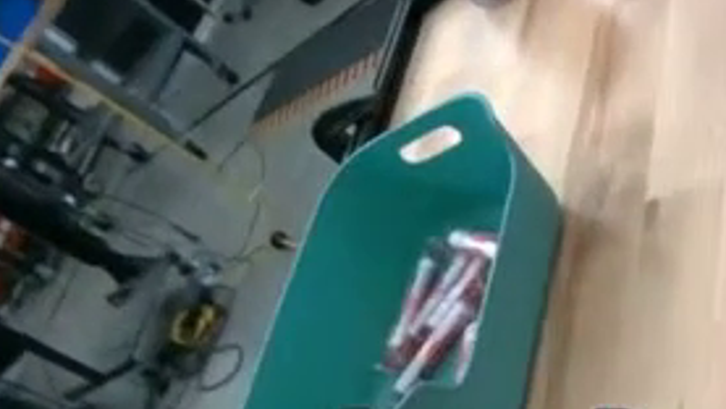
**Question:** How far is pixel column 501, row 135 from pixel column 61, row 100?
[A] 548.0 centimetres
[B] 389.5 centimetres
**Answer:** A

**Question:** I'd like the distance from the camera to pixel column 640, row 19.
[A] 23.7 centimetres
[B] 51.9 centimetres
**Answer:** B

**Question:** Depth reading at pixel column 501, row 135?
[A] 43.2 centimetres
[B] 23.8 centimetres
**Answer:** A

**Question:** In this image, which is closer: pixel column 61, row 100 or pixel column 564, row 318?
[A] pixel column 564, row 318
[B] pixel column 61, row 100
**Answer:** A

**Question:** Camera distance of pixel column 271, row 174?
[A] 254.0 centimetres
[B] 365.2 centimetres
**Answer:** B

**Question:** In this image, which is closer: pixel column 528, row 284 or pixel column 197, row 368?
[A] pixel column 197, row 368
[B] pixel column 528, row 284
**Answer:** B

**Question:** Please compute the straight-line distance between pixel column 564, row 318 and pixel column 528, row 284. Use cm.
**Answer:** 2.5 centimetres

